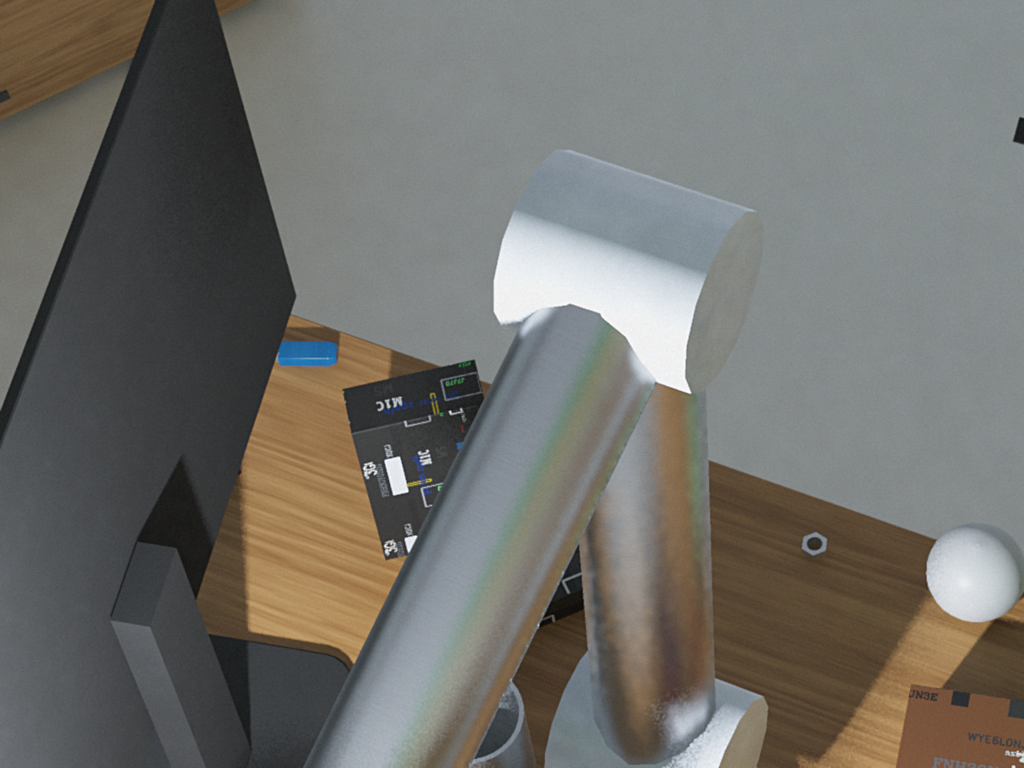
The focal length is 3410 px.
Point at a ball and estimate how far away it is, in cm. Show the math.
Location: (976, 571)
Edge pixels: (975, 522), (975, 621)
Span in the image = 621 - 522 = 99 px
Real span: about 6.5 cm
Distance from the camera = focal length * real span / span in the image = 3410 * 6.5 / 99 = 223.9 cm
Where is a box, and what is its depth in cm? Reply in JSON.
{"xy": [410, 443], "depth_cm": 224.6}
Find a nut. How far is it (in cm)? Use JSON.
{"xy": [812, 540], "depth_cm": 232.9}
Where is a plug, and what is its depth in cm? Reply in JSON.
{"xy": [307, 353], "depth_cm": 245.0}
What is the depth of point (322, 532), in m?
2.379
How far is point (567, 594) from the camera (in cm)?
229.8
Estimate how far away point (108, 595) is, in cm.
202.6
